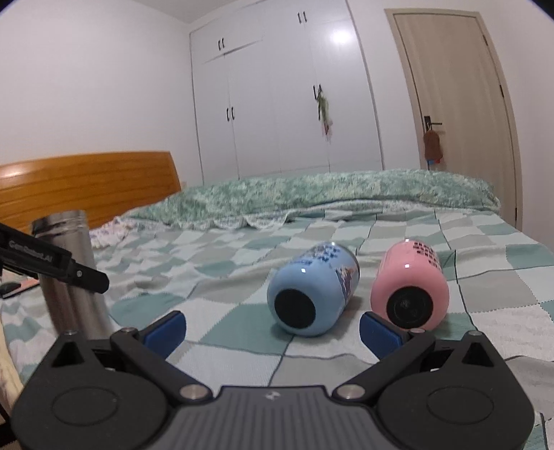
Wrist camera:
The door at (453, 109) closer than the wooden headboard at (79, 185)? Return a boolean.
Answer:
false
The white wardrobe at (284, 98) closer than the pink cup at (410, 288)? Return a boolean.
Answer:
false
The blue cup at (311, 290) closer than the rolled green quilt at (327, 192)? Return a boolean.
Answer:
true
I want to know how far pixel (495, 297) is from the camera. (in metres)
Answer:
0.236 metres
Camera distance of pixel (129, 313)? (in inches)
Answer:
13.8 inches
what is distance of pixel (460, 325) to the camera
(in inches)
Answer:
8.6 inches
